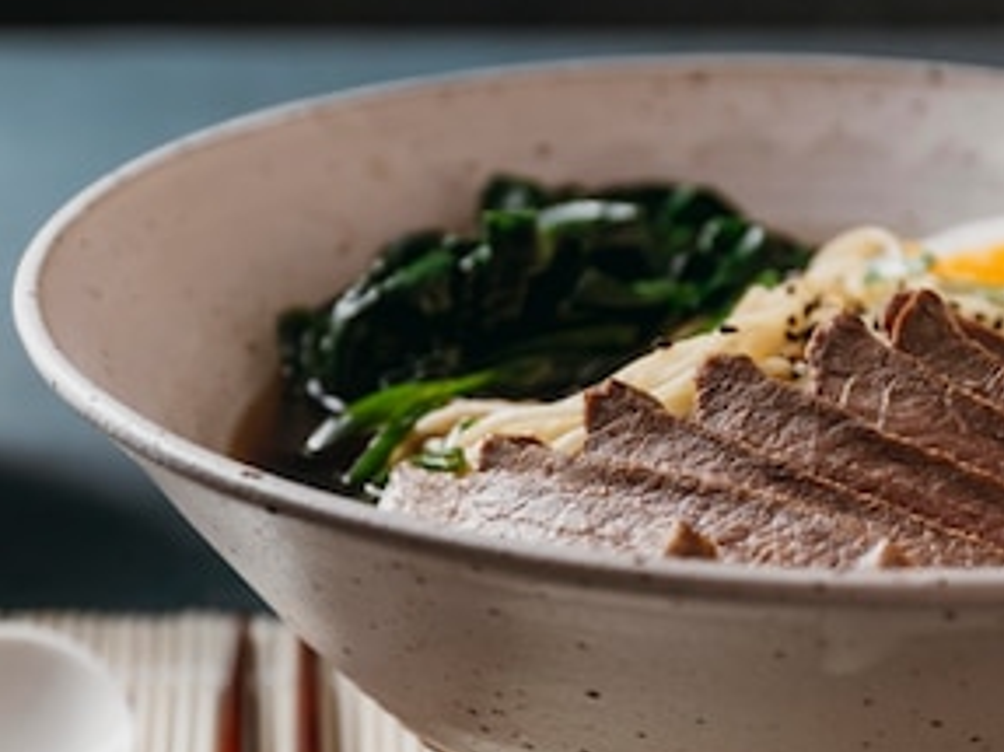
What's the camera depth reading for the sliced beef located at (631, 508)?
54.7 cm

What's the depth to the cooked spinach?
71.2 cm

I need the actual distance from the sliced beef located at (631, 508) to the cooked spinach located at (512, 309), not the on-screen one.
17.1 cm

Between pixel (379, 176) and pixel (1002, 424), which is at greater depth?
pixel (379, 176)

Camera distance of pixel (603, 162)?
72.9 cm

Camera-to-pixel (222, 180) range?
67.5 cm

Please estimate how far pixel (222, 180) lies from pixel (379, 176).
4.7 cm

